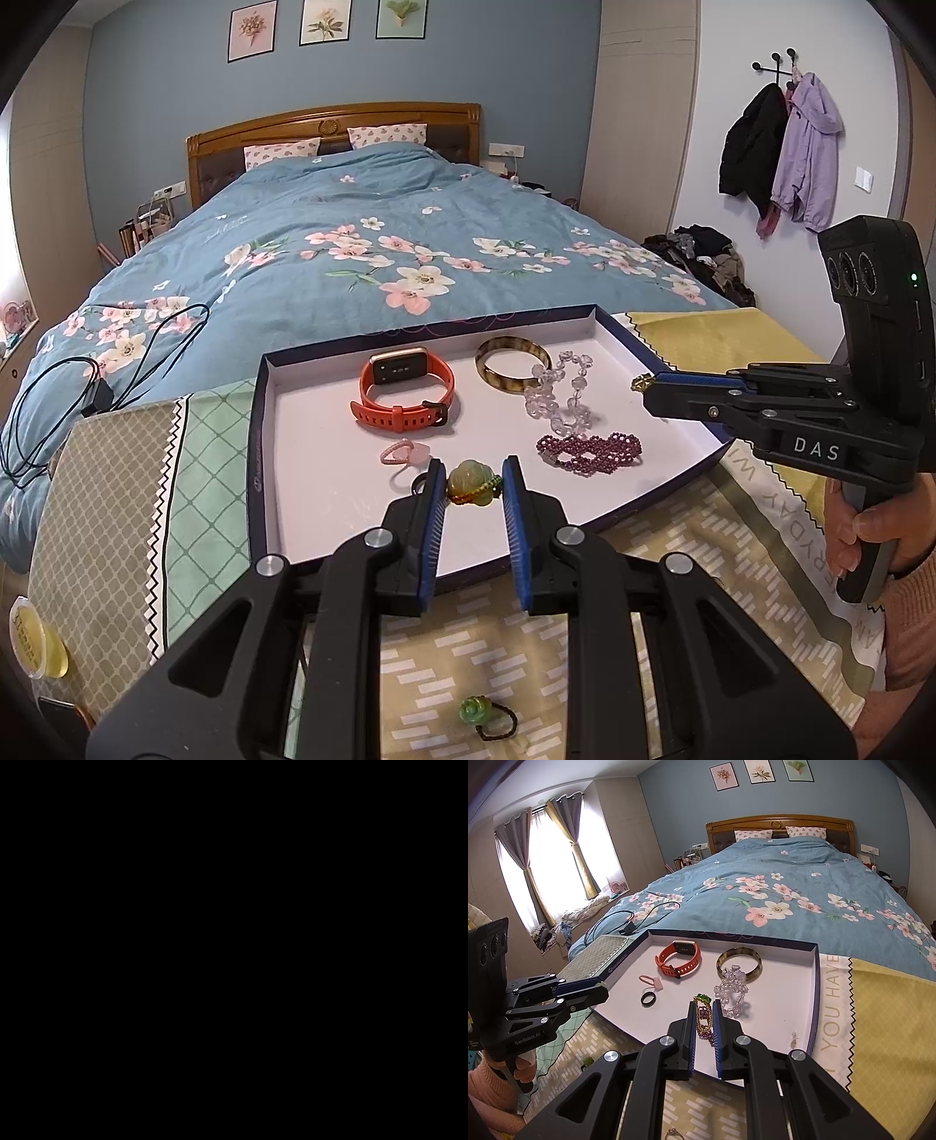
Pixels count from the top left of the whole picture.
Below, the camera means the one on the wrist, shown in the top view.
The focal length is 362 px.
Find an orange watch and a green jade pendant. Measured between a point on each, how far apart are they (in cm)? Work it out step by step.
Orange watch: pixel (404, 386), depth ≈ 26.4 cm
Green jade pendant: pixel (471, 481), depth ≈ 12.1 cm
Difference across the image ≈ 5.7 cm
Depth difference = 26.4 − 12.1 = 14.3 cm
Total distance = √(difference across the image² + depth difference²) = √(5.7² + 14.3²) = 15.4 cm
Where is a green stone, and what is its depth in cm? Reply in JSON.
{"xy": [642, 384], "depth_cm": 17.8}
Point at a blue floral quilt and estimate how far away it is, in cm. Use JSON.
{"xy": [352, 263], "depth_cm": 54.4}
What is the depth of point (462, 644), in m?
0.133
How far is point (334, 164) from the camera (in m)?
1.472
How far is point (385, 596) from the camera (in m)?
0.066
